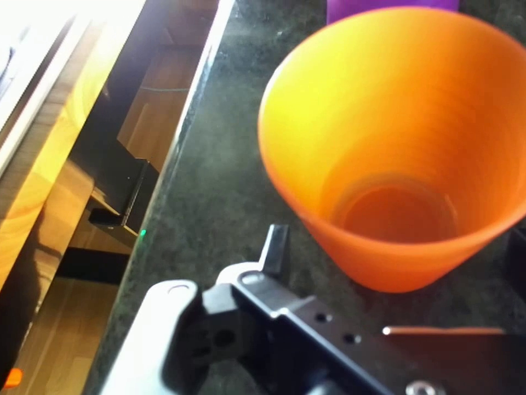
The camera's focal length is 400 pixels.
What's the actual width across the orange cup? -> To grasp the orange cup, the gripper must open about 7.5 cm.
